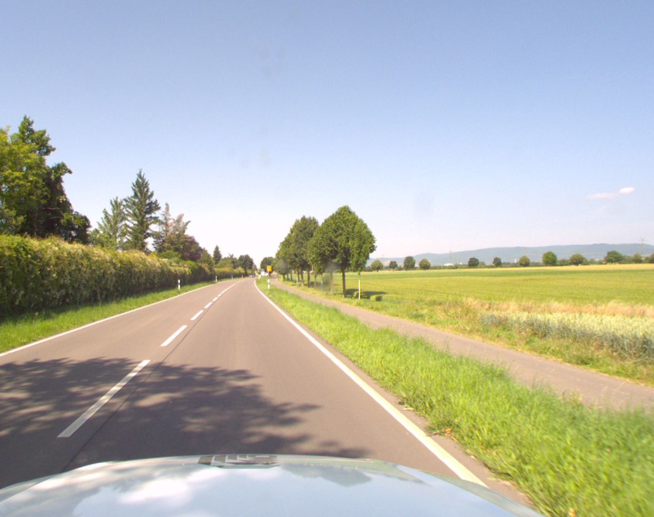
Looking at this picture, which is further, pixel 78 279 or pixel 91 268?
pixel 91 268

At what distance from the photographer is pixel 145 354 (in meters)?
8.80

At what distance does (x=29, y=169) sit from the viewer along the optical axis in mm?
22995

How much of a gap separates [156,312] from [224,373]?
13184 millimetres

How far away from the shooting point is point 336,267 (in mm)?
46434

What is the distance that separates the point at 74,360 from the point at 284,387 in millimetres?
4360

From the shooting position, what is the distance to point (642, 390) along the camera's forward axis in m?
9.51

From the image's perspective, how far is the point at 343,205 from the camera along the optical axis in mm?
47964

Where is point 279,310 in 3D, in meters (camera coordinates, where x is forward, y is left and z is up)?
(19.57, 2.08, -2.11)

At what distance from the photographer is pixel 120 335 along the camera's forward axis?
11.6 meters

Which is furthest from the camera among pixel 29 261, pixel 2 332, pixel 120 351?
pixel 29 261

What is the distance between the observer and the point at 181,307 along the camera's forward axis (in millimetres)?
22296

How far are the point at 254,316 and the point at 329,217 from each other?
3071 centimetres

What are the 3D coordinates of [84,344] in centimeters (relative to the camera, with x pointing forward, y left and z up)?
(1009, 554, -194)

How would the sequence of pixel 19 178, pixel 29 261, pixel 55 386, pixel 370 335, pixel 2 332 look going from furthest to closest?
1. pixel 19 178
2. pixel 29 261
3. pixel 2 332
4. pixel 370 335
5. pixel 55 386

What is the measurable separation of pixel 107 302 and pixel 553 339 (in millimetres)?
18875

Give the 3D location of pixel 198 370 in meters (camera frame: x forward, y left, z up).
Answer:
(7.41, 2.08, -1.77)

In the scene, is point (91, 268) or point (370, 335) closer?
point (370, 335)

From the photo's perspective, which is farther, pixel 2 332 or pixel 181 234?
pixel 181 234

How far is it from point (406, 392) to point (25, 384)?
5.26 m

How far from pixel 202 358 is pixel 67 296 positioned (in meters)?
14.4

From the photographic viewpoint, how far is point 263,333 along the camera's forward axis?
1212cm

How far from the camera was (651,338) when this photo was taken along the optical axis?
11.6 meters
